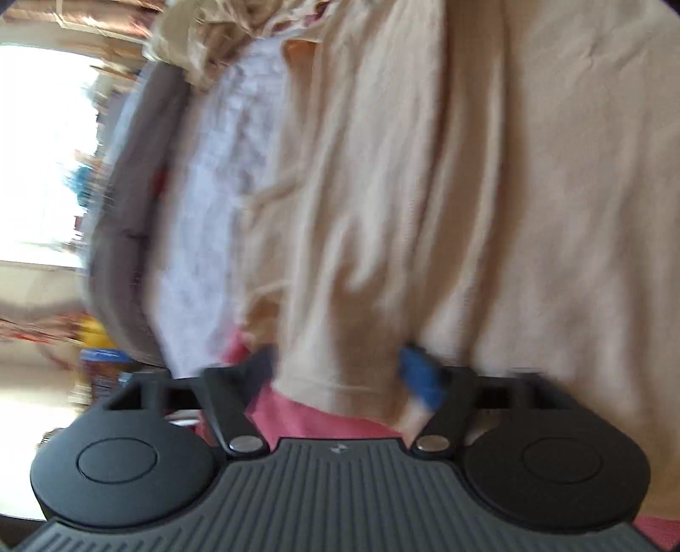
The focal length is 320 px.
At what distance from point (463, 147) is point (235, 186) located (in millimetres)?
286

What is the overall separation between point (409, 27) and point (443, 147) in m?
0.106

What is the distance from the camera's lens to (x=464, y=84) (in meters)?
0.124

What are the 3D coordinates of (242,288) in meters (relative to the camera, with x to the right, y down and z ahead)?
(-0.078, 0.009, 0.247)

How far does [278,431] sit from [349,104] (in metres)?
0.235

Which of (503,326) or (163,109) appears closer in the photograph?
(503,326)

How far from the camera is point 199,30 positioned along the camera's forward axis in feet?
1.389

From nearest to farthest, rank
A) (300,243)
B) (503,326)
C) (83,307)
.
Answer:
1. (503,326)
2. (300,243)
3. (83,307)

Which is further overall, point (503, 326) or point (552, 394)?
point (503, 326)

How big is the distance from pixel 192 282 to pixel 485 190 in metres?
0.413

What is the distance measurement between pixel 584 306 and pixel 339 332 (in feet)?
0.363

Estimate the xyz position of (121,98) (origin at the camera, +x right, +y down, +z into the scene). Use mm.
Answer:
(-1094, -892, 1119)

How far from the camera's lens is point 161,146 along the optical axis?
2.114ft

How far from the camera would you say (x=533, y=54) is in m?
0.101

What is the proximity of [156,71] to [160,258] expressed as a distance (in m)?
0.497

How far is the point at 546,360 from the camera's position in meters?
0.093

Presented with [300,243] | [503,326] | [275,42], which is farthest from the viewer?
[275,42]

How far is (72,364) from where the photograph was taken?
1603 mm

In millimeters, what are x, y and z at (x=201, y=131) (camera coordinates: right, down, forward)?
(-264, -276, 518)

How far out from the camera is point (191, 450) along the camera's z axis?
5.4 centimetres

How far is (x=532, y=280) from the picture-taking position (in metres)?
0.103

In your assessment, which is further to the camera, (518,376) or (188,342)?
(188,342)

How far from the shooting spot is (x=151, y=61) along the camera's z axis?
59.7 centimetres
